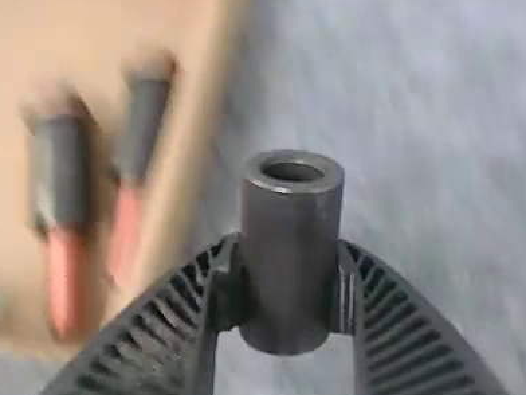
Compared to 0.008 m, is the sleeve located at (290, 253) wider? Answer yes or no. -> Yes.
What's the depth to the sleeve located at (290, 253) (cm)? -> The sleeve located at (290, 253) sits about 11 cm away.
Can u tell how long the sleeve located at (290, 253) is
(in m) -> 0.04 m.
